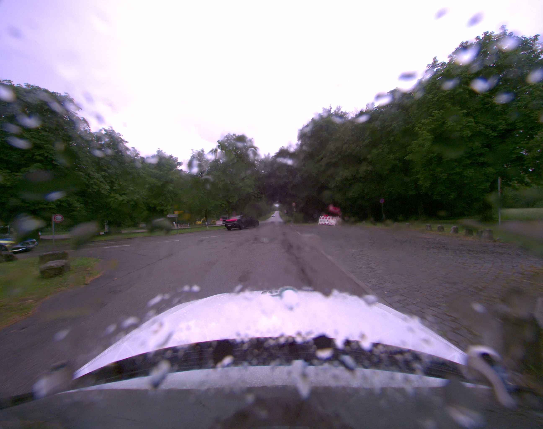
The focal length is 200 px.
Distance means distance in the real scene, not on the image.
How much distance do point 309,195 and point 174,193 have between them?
22792 mm

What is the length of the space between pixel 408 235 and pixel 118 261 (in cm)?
1517

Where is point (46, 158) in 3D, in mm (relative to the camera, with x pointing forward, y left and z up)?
(19913, 22433, 5257)

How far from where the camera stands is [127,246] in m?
13.4

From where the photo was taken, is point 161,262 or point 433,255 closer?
point 433,255

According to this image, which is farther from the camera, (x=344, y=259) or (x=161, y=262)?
(x=161, y=262)

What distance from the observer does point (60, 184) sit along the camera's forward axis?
21306mm

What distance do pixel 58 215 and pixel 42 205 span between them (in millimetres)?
1460

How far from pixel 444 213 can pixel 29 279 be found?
42.9 meters

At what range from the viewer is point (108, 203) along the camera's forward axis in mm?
28663

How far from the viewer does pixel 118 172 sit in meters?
27.3

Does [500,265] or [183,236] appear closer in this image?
[500,265]

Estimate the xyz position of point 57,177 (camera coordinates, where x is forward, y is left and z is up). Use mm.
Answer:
(19705, 21146, 3473)

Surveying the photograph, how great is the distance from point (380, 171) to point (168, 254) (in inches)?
1137

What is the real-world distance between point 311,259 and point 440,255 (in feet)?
13.9

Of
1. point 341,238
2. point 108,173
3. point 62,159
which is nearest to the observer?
point 341,238

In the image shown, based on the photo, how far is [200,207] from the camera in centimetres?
3640

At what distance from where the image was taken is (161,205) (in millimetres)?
33331

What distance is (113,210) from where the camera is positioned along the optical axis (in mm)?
26318

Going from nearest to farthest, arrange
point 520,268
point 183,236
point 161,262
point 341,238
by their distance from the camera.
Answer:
point 520,268 < point 161,262 < point 341,238 < point 183,236

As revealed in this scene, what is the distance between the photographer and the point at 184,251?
9806 millimetres

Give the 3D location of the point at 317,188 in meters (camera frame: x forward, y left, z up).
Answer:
(40.25, -8.28, 4.78)

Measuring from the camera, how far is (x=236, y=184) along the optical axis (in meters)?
36.7
